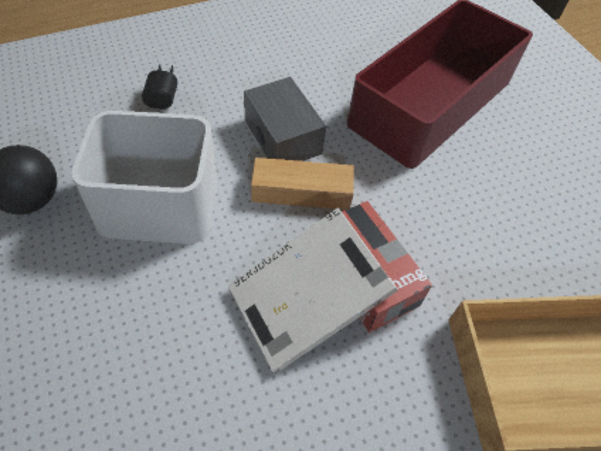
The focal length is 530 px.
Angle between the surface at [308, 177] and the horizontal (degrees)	0°
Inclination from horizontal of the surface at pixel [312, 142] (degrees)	90°
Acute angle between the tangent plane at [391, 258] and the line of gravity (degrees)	90°
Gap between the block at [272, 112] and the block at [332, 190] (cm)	0.6 cm
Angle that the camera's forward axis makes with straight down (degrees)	33°
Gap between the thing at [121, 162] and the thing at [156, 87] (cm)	7.2 cm
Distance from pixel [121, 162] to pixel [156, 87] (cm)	8.6 cm
